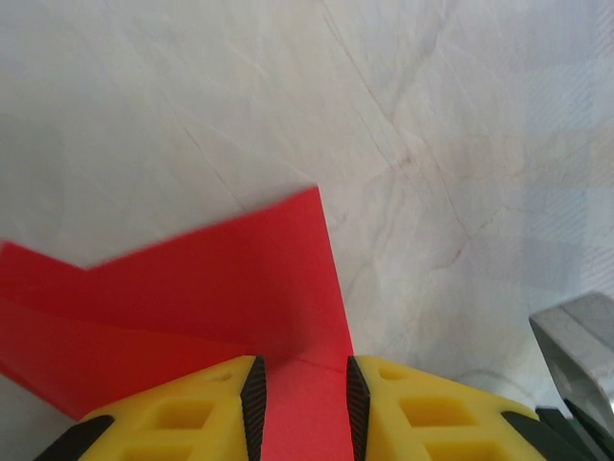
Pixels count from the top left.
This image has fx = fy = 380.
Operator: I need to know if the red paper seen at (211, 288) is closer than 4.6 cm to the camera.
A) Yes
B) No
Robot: B
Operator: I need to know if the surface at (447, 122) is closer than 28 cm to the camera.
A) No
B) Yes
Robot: B
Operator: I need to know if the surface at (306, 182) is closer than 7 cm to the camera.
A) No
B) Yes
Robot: A
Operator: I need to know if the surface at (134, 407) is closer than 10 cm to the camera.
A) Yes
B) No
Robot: A
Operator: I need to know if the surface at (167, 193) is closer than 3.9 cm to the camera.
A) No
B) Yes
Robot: A
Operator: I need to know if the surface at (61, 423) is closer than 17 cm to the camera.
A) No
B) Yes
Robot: B
